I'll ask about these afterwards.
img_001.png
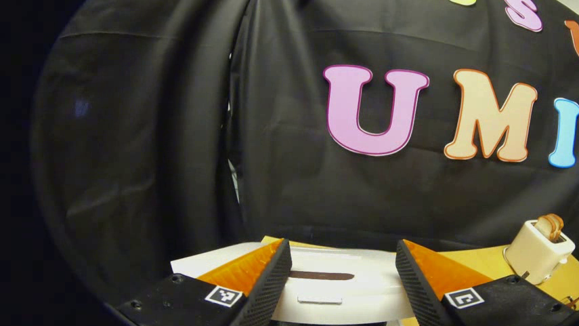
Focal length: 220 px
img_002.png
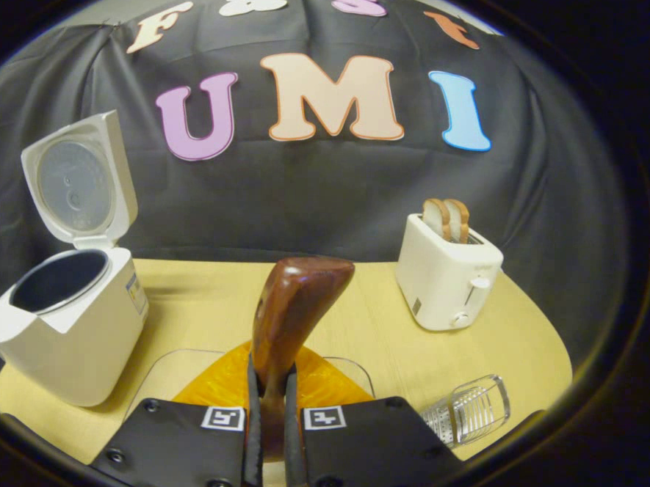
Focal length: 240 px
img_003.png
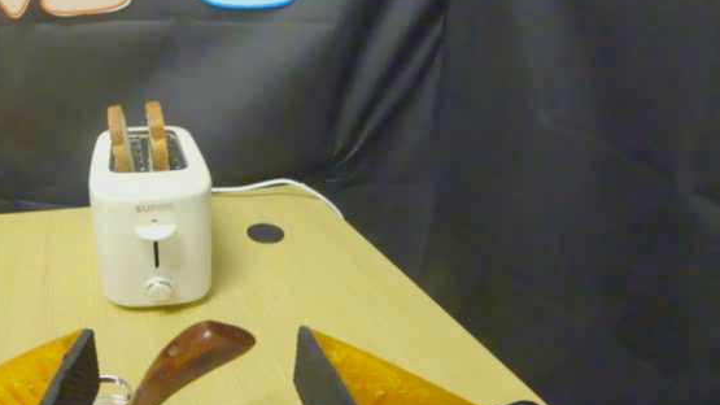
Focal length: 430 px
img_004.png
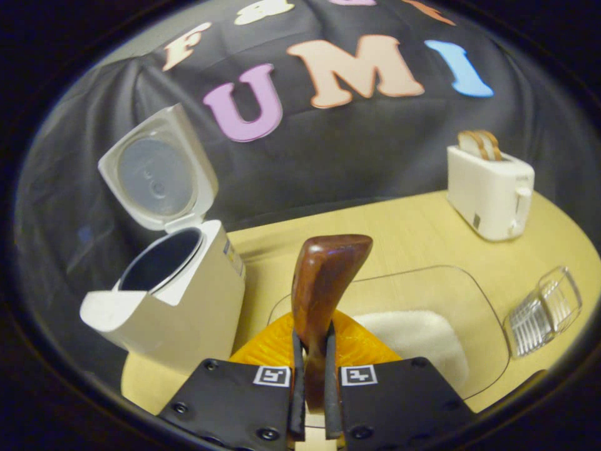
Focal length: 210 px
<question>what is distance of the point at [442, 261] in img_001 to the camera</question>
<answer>96mm, roughly.</answer>
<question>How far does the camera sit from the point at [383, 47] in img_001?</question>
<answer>Depth: 525mm.</answer>
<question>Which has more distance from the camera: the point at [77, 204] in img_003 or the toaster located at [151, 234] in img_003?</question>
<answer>I'd go with the point at [77, 204] in img_003.</answer>
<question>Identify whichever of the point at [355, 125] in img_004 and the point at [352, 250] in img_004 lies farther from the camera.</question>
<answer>I'd go with the point at [355, 125] in img_004.</answer>
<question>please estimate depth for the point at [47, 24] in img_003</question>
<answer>The camera is 481mm from the point at [47, 24] in img_003.</answer>
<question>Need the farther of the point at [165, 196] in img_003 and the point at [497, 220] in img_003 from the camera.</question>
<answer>The point at [497, 220] in img_003 sits farther back.</answer>
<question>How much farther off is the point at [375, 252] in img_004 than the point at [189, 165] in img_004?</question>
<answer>by 96mm</answer>
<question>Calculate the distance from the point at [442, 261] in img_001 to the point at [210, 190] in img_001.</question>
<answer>Roughly 699mm.</answer>
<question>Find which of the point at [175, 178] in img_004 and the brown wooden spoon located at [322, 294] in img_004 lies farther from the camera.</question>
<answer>The point at [175, 178] in img_004 lies farther out.</answer>
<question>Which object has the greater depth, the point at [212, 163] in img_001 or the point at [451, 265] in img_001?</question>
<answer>That's the point at [212, 163] in img_001.</answer>
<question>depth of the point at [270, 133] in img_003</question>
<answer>That's 750mm.</answer>
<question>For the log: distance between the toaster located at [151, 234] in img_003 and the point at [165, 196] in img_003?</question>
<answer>Looks like 43mm.</answer>
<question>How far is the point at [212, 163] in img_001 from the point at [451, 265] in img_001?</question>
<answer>Around 690mm, point to point.</answer>
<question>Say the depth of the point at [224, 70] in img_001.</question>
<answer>The point at [224, 70] in img_001 sits about 629mm away.</answer>
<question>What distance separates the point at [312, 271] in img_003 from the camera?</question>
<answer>Maybe 534mm.</answer>
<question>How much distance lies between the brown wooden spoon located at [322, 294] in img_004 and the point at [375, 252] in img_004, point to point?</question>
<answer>About 329mm.</answer>
